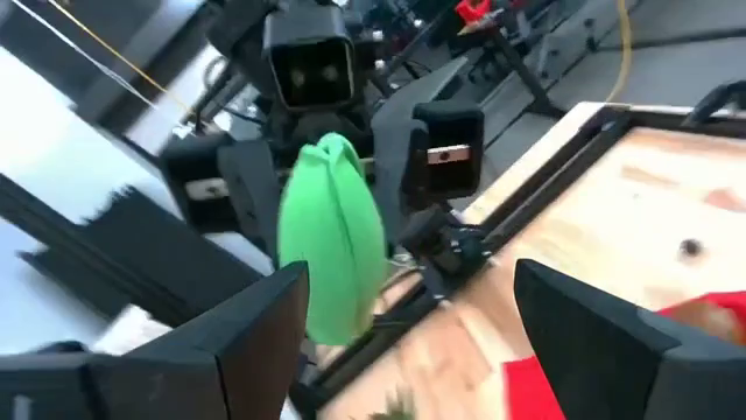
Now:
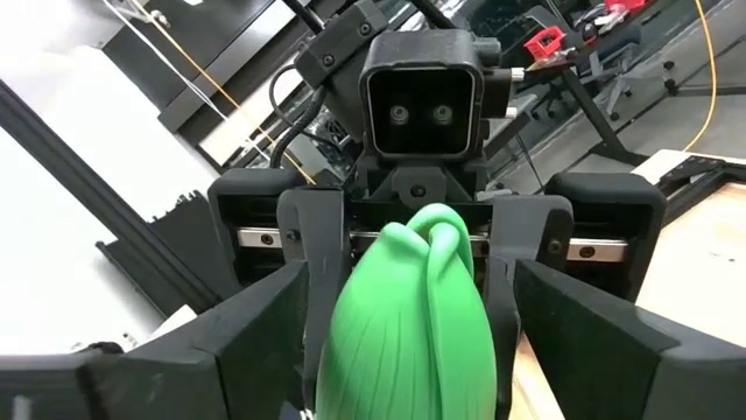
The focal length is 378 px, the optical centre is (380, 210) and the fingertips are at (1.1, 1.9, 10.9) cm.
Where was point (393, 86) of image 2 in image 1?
[289, 56]
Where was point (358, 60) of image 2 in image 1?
[257, 32]
